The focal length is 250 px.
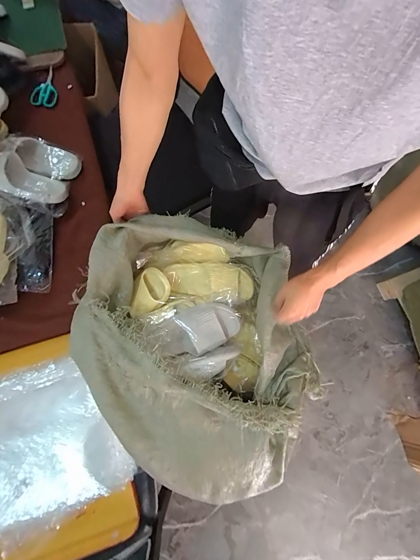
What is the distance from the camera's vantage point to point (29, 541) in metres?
0.632

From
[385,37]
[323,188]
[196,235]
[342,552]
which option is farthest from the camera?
[342,552]

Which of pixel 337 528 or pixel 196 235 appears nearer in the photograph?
pixel 196 235

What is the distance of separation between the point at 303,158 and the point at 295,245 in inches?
14.02

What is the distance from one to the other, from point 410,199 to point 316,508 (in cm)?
140.8

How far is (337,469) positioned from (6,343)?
1449 mm

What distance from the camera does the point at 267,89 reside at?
0.240 metres

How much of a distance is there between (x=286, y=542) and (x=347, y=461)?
0.443 metres

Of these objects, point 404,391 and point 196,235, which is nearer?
point 196,235

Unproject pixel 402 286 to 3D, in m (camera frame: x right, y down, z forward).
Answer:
(0.942, 0.031, 1.249)

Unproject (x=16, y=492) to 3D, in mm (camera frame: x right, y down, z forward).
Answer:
(-465, 510, 611)

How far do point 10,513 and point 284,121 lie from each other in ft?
3.140

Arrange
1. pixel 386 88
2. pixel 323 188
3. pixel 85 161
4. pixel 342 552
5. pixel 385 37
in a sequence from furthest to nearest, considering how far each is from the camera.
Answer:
1. pixel 342 552
2. pixel 85 161
3. pixel 323 188
4. pixel 386 88
5. pixel 385 37

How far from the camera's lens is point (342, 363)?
3.949 feet

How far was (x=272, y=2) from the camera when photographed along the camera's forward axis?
0.598ft

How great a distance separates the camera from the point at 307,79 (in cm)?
22.5

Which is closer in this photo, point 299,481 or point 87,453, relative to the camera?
point 87,453

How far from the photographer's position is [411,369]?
1.299 m

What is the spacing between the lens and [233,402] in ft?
1.749

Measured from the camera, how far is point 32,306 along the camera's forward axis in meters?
0.709

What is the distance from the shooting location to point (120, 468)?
61.5 cm

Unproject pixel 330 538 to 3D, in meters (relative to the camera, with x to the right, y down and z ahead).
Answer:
(0.534, 1.142, 1.126)

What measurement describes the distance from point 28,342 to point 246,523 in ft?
3.860
